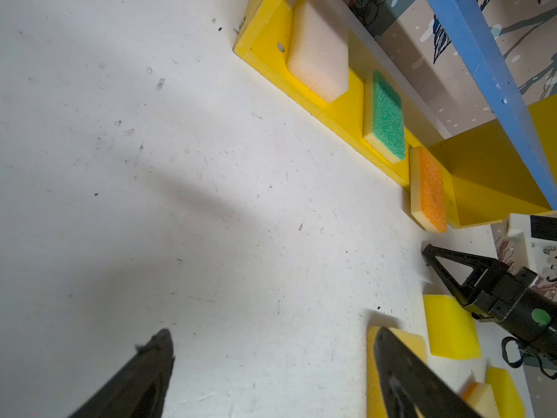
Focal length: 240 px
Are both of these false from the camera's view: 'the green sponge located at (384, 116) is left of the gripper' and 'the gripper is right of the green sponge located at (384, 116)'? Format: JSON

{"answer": "yes"}

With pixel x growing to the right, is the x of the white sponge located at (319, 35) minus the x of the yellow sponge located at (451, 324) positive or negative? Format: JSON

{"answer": "negative"}

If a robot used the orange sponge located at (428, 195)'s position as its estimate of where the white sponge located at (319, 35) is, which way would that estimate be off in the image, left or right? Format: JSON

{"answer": "right"}

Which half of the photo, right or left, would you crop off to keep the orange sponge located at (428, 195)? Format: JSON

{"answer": "left"}

